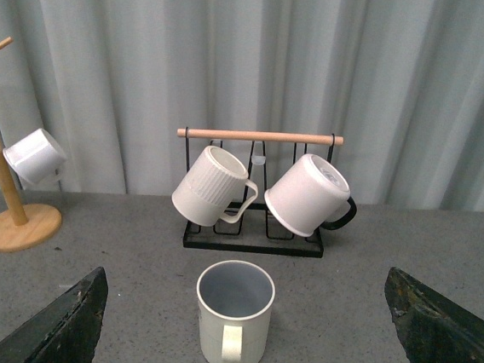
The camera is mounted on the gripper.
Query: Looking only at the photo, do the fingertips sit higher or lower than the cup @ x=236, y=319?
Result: higher
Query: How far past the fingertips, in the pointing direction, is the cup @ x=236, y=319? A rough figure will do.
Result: 14 cm
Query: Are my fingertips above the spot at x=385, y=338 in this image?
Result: yes
